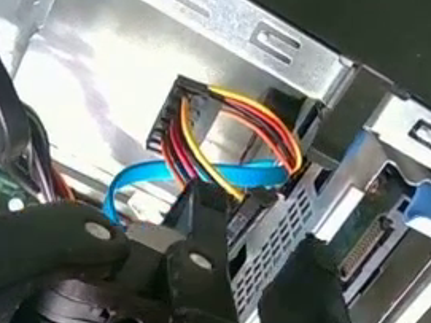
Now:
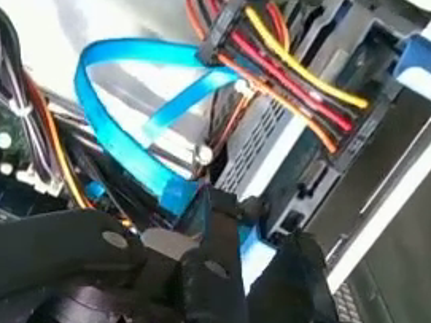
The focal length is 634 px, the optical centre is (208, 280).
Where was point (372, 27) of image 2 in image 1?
[385, 168]
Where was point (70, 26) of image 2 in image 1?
[96, 109]
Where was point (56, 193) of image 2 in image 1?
hidden
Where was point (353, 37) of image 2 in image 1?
[367, 174]
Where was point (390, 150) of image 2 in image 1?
[401, 277]
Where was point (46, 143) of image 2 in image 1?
hidden
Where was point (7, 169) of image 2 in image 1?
hidden
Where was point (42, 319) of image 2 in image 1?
on the gripper
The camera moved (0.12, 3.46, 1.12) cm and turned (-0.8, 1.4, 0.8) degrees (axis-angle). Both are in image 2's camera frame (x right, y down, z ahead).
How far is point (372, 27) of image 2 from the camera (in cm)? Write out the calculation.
Same point in image 1: (385, 168)
Lens distortion: small
Corrected for the turn = (385, 168) rotated by (0.8, -1.4, -0.8) degrees = (367, 157)
Parallax in y = 157 - 27 = 130 px
Pixels from centre = 157 - 280 = -123 px
Depth = (focal length · move down - pixels from centre · move ahead) / parallax = (634 · 3.46 - (-123) · 1.12) / 130 = (2193.64 - (-137.76)) / 130 = 2331.4 / 130 = 17.9 cm
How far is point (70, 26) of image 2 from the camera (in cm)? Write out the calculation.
Same point in image 1: (96, 109)
Lens distortion: small
Corrected for the turn = (96, 109) rotated by (0.8, -1.4, -0.8) degrees = (77, 100)
Parallax in y = 100 - 26 = 74 px
Pixels from centre = 100 - 280 = -180 px
Depth = (focal length · move down - pixels from centre · move ahead) / parallax = (634 · 3.46 - (-180) · 1.12) / 74 = (2193.64 - (-201.6)) / 74 = 2395.24 / 74 = 32.4 cm
